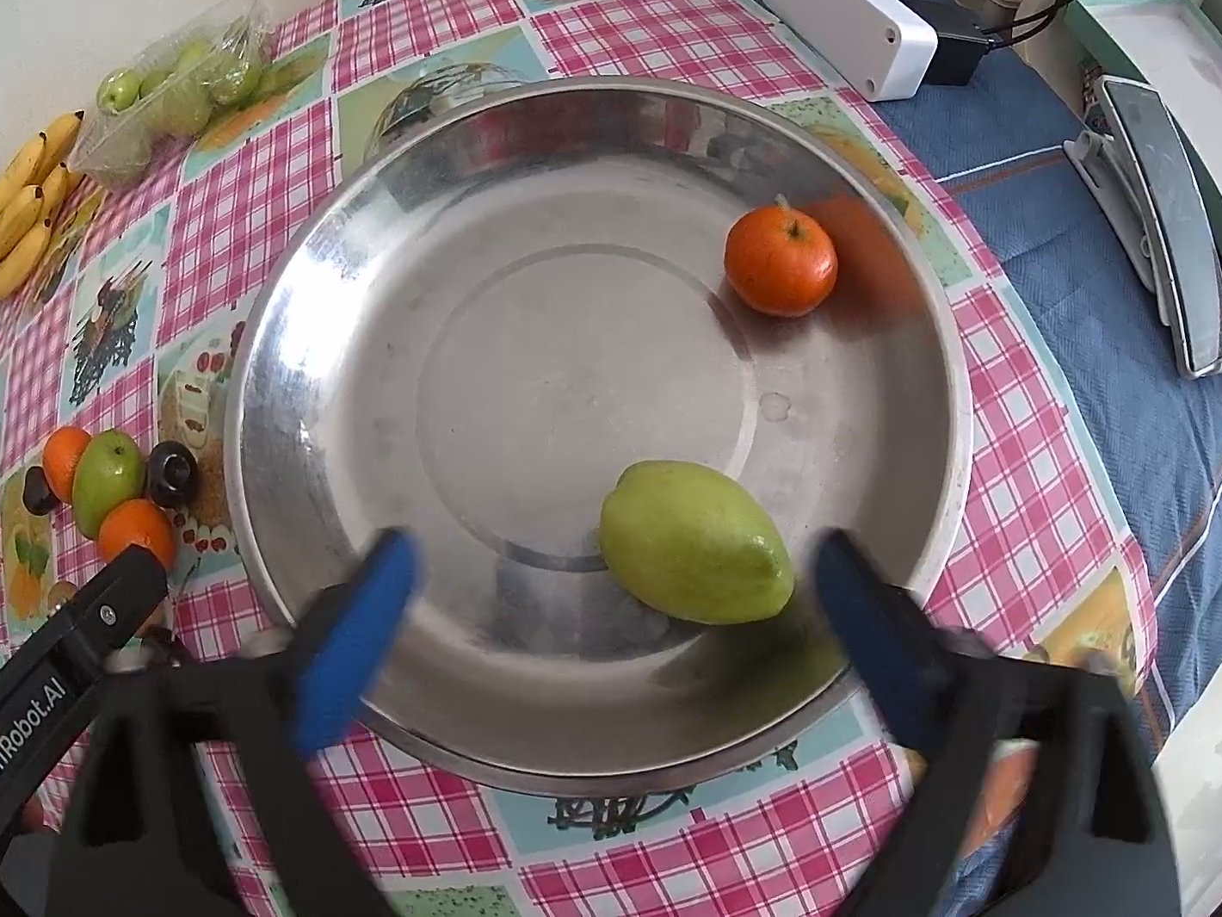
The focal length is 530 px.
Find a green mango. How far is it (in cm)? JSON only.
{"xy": [694, 555], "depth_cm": 12.0}
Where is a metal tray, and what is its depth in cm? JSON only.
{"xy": [527, 159], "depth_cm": 19.8}
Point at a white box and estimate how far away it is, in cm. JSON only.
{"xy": [849, 21], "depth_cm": 20.0}
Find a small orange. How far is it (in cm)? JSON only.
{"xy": [780, 260], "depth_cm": 15.3}
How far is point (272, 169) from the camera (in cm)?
23.3
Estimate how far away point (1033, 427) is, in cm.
15.3
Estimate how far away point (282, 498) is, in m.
0.148
